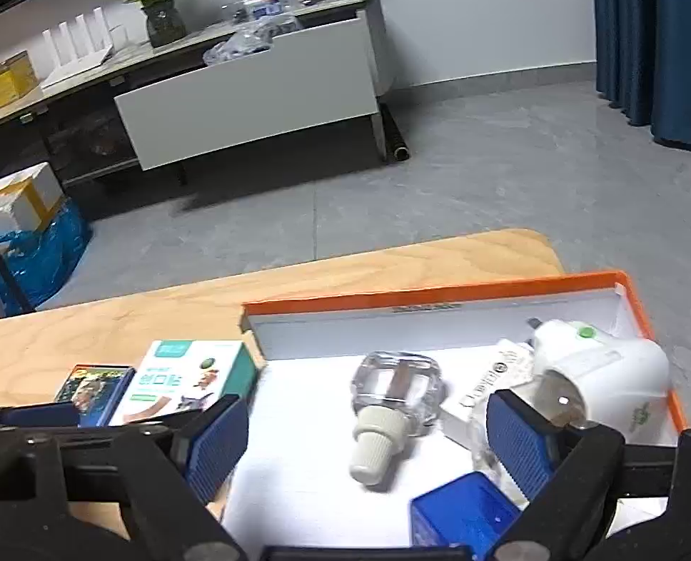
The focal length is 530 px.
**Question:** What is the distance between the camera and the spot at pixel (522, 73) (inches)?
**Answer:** 62 inches.

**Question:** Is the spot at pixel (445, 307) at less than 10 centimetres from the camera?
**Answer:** No.

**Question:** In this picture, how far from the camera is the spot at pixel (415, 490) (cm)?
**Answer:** 25 centimetres.

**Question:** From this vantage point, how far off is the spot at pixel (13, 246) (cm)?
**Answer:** 112 centimetres.

